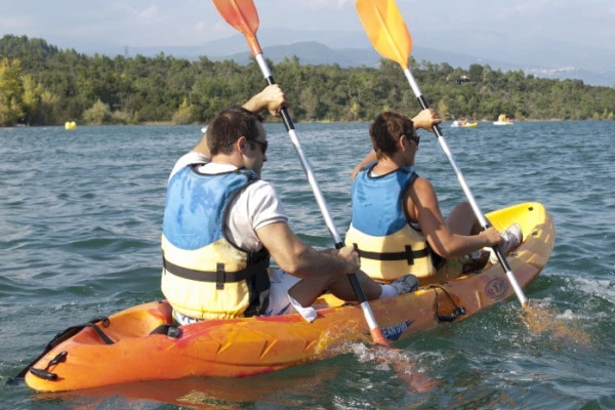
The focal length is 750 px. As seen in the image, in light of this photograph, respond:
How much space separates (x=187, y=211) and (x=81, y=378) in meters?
1.03

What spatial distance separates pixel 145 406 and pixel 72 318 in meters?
2.08

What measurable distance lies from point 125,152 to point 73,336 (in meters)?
22.4

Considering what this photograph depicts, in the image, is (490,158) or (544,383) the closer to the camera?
(544,383)

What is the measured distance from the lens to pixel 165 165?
19.6 metres

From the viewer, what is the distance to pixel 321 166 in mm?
18156

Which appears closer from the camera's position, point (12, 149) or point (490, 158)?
point (490, 158)

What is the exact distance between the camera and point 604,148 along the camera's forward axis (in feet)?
79.6

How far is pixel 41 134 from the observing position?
45.1m

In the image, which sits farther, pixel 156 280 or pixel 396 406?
pixel 156 280

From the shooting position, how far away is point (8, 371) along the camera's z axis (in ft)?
14.7

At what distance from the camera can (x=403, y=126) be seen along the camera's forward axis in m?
5.07

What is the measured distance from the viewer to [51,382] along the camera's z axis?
3932 millimetres

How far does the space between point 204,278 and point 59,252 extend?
441cm

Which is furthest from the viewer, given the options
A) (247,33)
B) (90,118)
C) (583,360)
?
(90,118)

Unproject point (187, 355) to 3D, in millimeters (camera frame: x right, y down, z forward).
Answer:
(-657, 819, 4102)

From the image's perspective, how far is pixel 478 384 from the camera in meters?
4.32

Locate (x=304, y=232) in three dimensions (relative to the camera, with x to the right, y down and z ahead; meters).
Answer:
(-0.03, 0.32, 8.93)

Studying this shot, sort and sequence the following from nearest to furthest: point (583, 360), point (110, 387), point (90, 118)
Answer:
point (110, 387) < point (583, 360) < point (90, 118)

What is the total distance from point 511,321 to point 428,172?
1080 centimetres

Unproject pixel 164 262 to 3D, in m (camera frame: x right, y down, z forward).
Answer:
(-0.81, 0.33, 4.29)

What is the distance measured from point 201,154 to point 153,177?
38.5 feet

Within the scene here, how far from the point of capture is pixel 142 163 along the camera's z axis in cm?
2036
